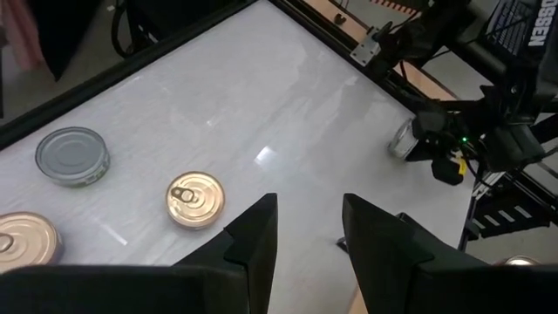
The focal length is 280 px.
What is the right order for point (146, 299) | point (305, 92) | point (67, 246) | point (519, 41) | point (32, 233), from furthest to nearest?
1. point (519, 41)
2. point (305, 92)
3. point (67, 246)
4. point (32, 233)
5. point (146, 299)

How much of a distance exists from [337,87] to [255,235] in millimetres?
664

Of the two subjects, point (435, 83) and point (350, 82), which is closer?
point (350, 82)

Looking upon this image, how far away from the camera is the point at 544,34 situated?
418 millimetres

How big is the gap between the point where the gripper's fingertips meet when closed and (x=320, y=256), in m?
0.408

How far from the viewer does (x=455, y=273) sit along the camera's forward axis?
46 mm

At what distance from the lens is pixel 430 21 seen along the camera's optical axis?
1.948ft

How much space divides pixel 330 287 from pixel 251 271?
0.453 meters

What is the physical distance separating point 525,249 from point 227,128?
2.176 m

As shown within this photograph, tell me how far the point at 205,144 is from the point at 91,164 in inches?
6.97

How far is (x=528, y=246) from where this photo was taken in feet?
5.939

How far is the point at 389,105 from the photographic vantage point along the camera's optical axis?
722mm

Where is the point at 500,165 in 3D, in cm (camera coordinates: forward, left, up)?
(48.2, -37.9, -1.0)

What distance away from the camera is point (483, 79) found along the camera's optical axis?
97.2cm

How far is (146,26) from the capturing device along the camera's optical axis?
98.4cm

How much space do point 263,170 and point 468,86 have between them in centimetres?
87.5

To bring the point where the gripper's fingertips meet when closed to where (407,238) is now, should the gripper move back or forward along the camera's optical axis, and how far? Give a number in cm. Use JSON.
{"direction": "back", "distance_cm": 4.1}

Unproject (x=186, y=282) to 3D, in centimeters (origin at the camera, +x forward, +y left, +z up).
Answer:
(3.5, 1.2, -1.5)

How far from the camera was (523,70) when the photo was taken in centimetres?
43.4

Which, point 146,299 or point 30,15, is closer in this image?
point 146,299

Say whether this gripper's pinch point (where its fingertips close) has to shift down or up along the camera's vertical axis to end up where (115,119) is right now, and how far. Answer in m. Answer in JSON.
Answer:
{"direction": "up", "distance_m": 0.086}

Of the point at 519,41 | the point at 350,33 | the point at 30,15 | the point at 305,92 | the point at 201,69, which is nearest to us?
the point at 201,69

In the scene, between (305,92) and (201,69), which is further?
(305,92)

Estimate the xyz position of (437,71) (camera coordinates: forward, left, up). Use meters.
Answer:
(0.987, -0.549, 0.312)

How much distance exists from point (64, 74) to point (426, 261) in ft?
5.658

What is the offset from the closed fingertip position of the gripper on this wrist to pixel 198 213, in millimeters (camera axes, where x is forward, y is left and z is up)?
(299, 130, -58)

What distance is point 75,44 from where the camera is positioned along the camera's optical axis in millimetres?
1392
